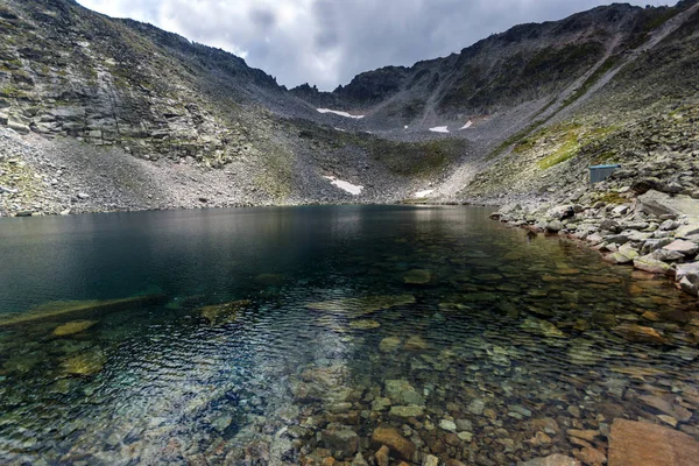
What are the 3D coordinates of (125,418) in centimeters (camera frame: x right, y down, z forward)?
(-423, 350, 598)

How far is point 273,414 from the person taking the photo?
5.99 m

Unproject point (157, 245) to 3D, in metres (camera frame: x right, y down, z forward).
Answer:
(-14.40, 0.92, 23.81)

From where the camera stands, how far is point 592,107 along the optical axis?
74875 millimetres

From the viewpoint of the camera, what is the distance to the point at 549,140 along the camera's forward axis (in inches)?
2815

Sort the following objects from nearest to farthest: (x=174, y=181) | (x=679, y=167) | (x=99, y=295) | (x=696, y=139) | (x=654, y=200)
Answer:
(x=99, y=295) → (x=654, y=200) → (x=679, y=167) → (x=696, y=139) → (x=174, y=181)

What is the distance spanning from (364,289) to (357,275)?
2.20 m

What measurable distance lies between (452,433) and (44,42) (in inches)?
4403

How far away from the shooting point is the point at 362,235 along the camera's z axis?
2847cm

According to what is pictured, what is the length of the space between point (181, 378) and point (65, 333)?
16.9 ft

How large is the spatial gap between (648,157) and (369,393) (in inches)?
1483

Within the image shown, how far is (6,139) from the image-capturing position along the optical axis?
54.8 metres

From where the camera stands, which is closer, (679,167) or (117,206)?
(679,167)

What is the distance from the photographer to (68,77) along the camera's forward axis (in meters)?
72.2

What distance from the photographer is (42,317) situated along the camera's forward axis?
10844mm

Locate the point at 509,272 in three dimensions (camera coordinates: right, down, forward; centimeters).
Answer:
(757, 184, 1497)

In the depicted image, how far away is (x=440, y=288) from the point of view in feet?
42.9

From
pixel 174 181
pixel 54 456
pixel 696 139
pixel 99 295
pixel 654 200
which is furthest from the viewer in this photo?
pixel 174 181

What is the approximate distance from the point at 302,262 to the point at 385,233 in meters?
12.9

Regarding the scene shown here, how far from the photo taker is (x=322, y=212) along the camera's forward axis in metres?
57.2

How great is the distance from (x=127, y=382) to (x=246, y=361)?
2541 mm

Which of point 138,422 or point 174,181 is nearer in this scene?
point 138,422

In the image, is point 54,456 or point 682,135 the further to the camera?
point 682,135
